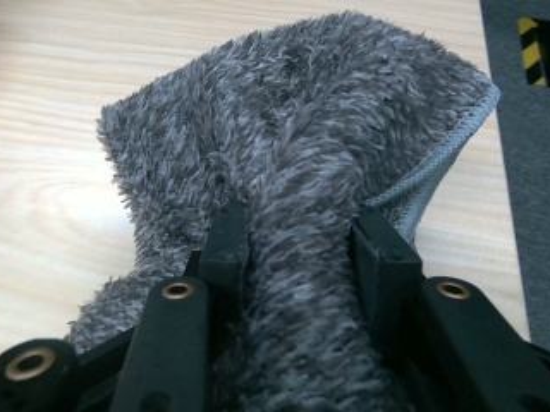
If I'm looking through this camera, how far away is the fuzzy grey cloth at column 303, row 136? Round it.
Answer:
0.09 m.
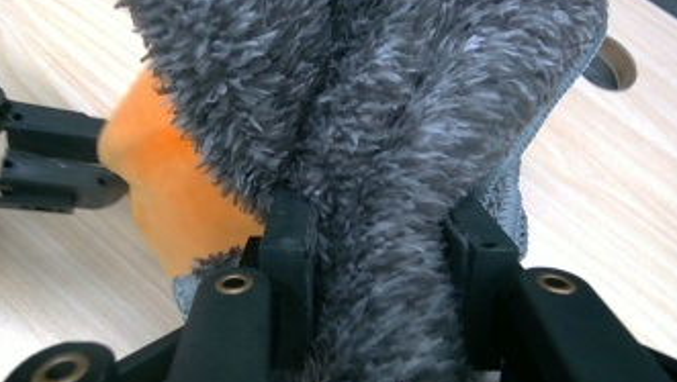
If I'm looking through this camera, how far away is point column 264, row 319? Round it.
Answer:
0.06 m.
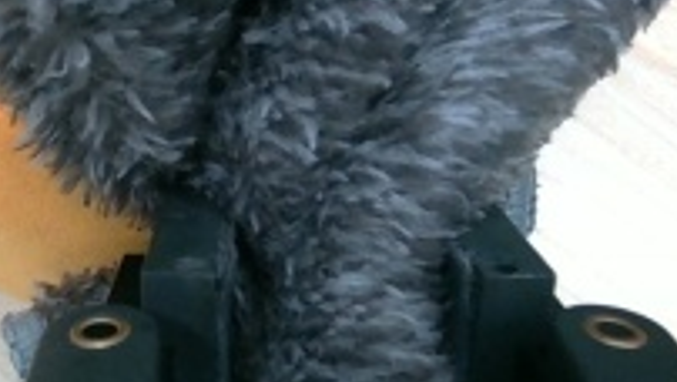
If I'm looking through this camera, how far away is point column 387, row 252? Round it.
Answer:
0.08 m.
